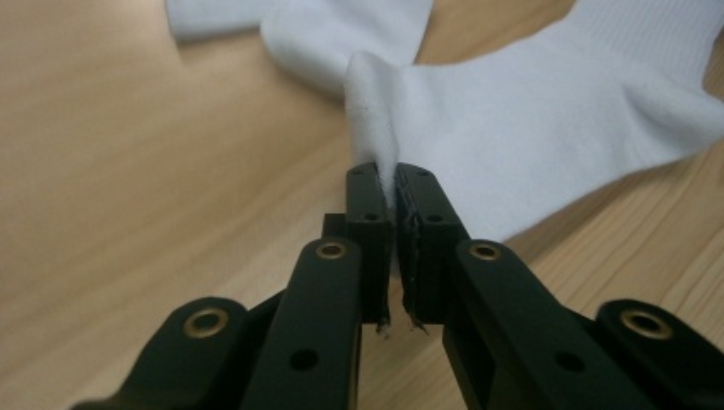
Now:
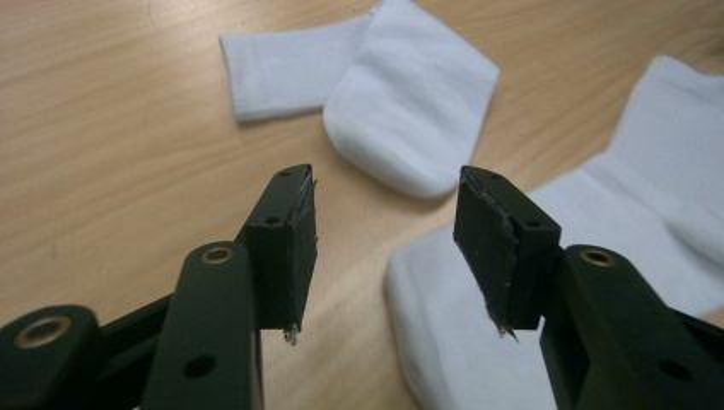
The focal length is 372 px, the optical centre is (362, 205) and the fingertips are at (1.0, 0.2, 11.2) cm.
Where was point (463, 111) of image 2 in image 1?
[405, 24]
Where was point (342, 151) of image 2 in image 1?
[281, 59]
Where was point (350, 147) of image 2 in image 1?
[288, 56]
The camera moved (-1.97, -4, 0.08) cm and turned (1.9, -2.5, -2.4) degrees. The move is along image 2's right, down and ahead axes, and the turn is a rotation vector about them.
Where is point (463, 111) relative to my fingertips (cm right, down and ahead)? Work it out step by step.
In image 1: (405, 24)
Lens distortion: small
Corrected for the turn = (405, 24) rotated by (-1.9, 2.5, 2.4) degrees = (428, 40)
Parallax in y = 40 − 111 = -71 px
Pixels from centre = 40 − 205 = -165 px
Depth = (focal length × move down − pixels from centre × move ahead) / parallax = (372 × (-4) − (-165) × 0.08) / (-71) = (-1488 − (-13.2)) / (-71) = -1474.8 / (-71) = 20.8 cm
Right of the camera = (x − centre x) × depth / focal length = (463 − 362) × 20.8 / 372 = 5.6 cm
Down from the camera = (y − centre y) × depth / focal length = (111 − 205) × 20.8 / 372 = -5.3 cm
From the fingertips = (right, down, depth) − fingertips = (5.6, -5.3, 20.8) − (1.0, 0.2, 11.2) = (4.6, -5.5, 9.6) cm
If I closed now, would that point be between the fingertips? no
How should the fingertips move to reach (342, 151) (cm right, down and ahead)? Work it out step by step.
In image 1: (281, 59)
Lens distortion: small
Corrected for the turn = (281, 59) rotated by (-1.9, 2.5, 2.4) degrees = (305, 71)
Parallax in y = 71 − 151 = -80 px
Pixels from centre = 71 − 205 = -134 px
Depth = (focal length × move down − pixels from centre × move ahead) / parallax = (372 × (-4) − (-134) × 0.08) / (-80) = (-1488 − (-10.72)) / (-80) = -1477.28 / (-80) = 18.5 cm
Right of the camera = (x − centre x) × depth / focal length = (342 − 362) × 18.5 / 372 = -1.0 cm
Down from the camera = (y − centre y) × depth / focal length = (151 − 205) × 18.5 / 372 = -2.7 cm
From the fingertips = (right, down, depth) − fingertips = (-1.0, -2.7, 18.5) − (1.0, 0.2, 11.2) = (-2.0, -2.9, 7.3) cm
If I closed now, would that point be between the fingertips? no
